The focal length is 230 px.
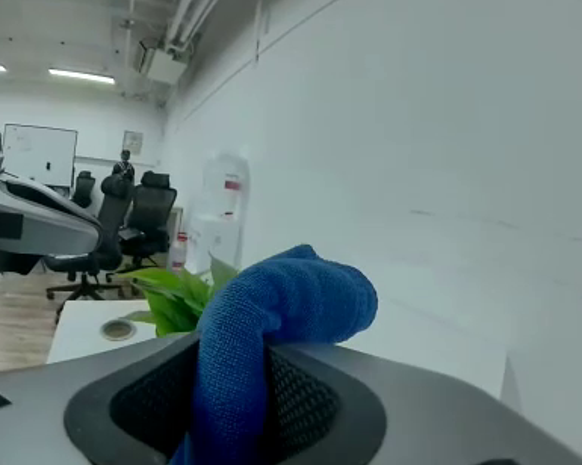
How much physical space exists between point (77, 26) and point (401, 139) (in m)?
4.87

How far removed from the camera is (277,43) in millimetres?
1366

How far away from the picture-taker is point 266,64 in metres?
1.46

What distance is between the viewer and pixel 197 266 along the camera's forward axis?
4.830 ft

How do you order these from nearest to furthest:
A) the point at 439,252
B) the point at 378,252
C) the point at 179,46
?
1. the point at 439,252
2. the point at 378,252
3. the point at 179,46

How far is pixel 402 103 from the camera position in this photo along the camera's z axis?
2.597 ft

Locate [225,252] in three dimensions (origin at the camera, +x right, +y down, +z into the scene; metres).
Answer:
(-0.457, 0.150, 1.584)

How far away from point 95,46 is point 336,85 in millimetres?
4769

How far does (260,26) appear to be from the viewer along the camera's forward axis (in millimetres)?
1532

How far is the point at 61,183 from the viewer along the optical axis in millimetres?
2418

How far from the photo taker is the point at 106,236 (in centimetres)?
139.8

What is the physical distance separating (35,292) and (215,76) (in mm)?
3000

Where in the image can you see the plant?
(171, 292)

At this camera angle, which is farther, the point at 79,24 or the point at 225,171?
the point at 79,24

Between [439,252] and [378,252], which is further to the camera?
[378,252]

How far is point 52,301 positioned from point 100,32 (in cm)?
426.0

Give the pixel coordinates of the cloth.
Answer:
[262,331]

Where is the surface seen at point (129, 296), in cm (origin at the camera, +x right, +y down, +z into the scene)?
(-145.1, 63.0, 174.1)

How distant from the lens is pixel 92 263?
1.24 metres
